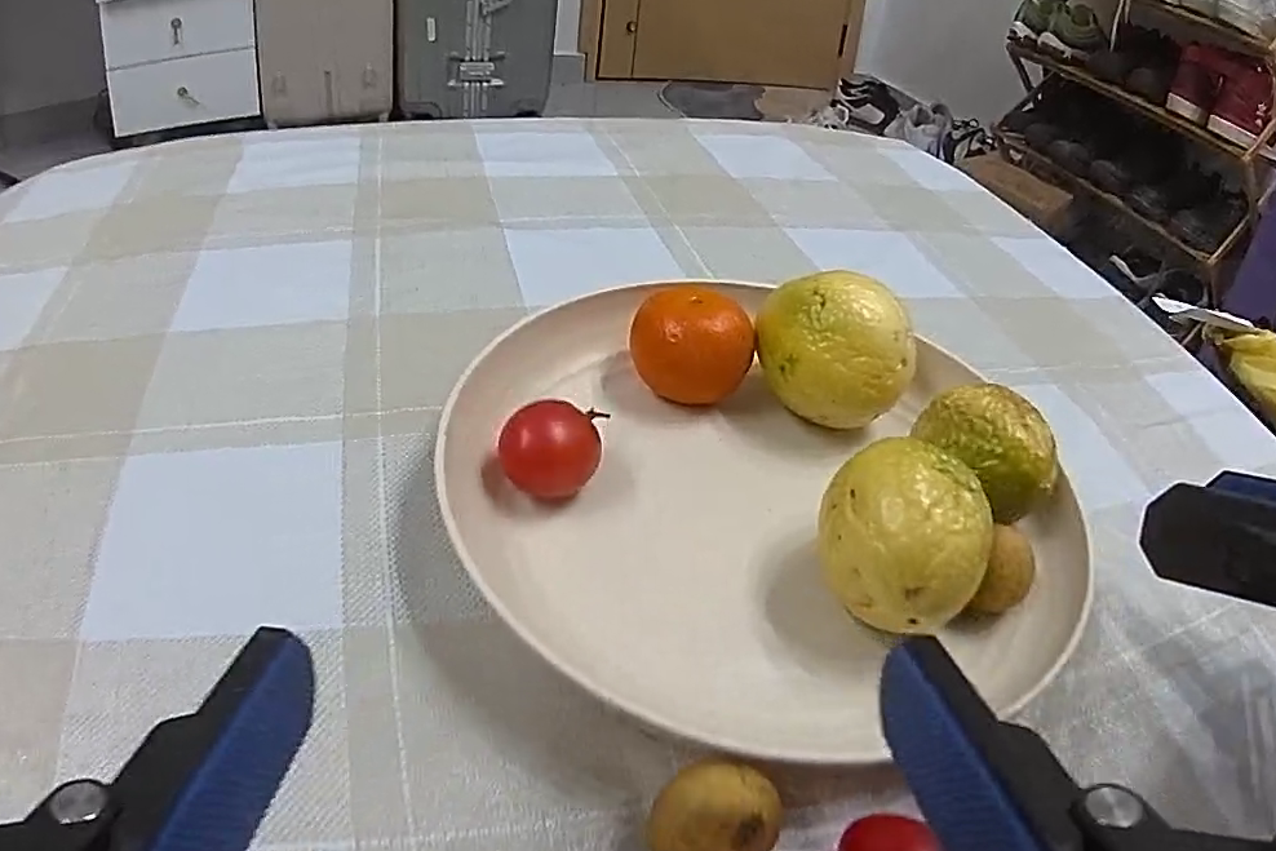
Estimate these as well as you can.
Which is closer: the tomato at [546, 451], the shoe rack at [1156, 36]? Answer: the tomato
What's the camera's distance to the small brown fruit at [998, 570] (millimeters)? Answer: 234 millimeters
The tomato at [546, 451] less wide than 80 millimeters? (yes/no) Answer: yes
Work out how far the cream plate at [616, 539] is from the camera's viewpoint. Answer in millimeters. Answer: 264 millimeters
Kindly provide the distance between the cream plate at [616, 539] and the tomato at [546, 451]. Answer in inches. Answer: 1.5 inches
